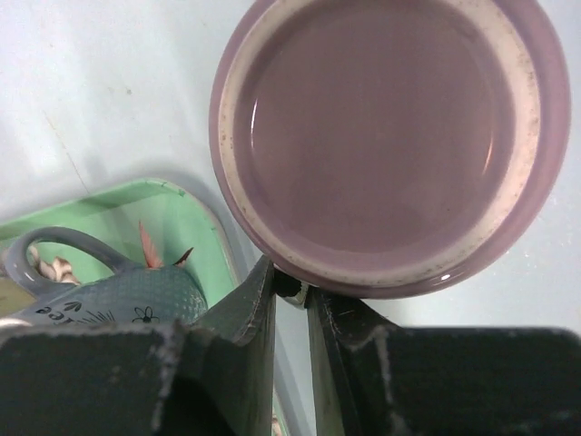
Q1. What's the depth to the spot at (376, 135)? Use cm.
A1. ~9 cm

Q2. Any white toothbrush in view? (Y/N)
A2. N

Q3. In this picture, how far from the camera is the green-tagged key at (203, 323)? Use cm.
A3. The camera can't see the green-tagged key from here.

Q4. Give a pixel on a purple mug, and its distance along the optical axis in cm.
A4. (390, 136), 8 cm

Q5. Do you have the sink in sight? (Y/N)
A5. N

